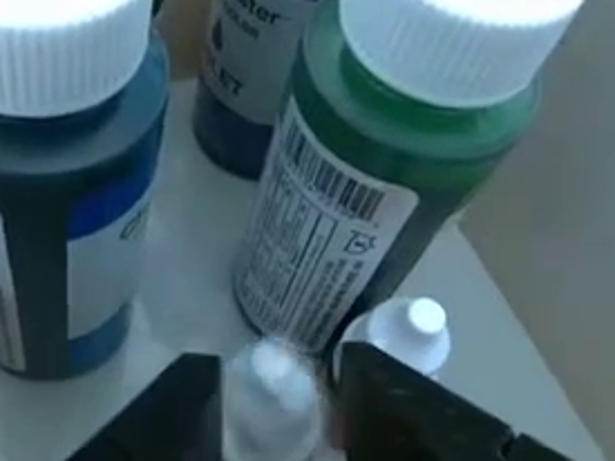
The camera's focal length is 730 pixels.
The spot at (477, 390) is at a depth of 16.8 cm.
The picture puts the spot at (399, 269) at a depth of 12.7 cm.
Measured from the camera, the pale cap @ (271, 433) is 11.2 cm away.
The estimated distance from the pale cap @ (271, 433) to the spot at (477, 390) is 7.1 cm.
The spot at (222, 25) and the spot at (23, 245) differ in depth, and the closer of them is the spot at (23, 245).
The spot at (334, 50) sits 10.4 cm from the camera.
